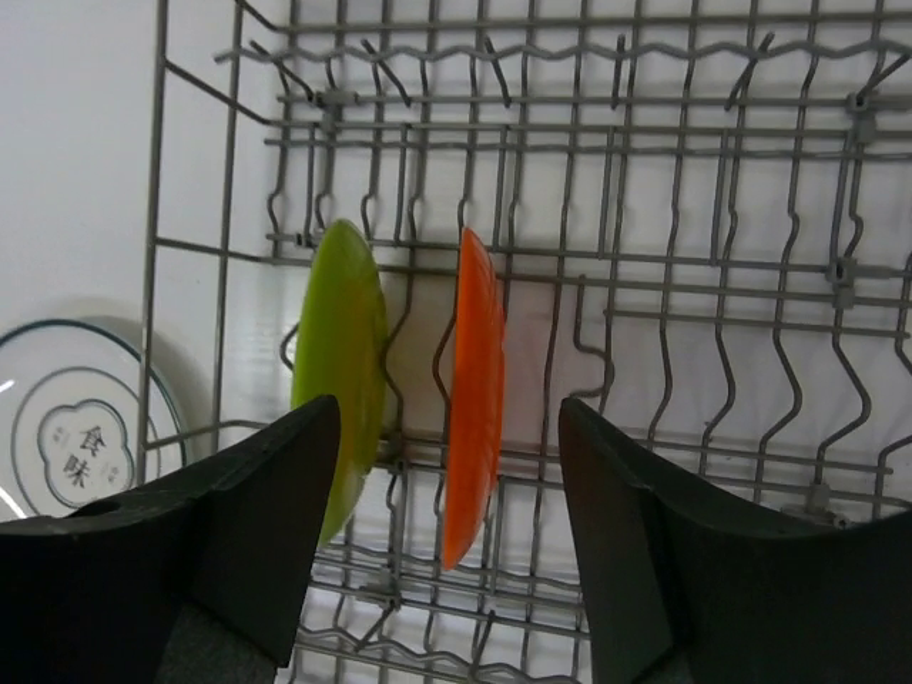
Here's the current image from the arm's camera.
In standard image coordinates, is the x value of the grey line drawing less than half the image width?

Yes

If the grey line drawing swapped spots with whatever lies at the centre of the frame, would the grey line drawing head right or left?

Right

